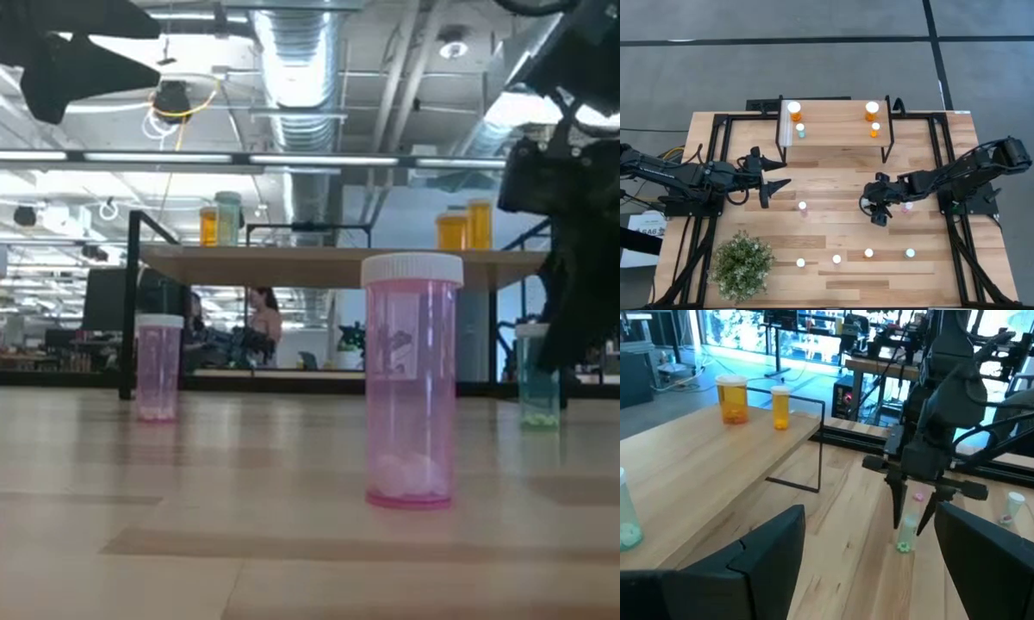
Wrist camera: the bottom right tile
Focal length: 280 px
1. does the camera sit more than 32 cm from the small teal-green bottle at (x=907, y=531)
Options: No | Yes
Yes
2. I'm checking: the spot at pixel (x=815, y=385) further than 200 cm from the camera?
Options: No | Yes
Yes
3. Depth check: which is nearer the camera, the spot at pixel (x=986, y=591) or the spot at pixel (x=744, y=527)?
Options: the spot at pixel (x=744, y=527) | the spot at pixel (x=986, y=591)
the spot at pixel (x=986, y=591)
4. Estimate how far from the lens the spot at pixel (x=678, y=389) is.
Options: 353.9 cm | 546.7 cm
353.9 cm
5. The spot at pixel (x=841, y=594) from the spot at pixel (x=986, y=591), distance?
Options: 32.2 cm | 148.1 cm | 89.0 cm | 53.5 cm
32.2 cm
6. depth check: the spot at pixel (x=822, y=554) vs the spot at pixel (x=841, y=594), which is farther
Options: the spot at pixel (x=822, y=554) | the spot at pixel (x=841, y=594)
the spot at pixel (x=822, y=554)
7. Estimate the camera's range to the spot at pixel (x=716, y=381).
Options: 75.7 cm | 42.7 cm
42.7 cm
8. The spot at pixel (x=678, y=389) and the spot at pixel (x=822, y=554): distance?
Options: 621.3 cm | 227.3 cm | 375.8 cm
375.8 cm
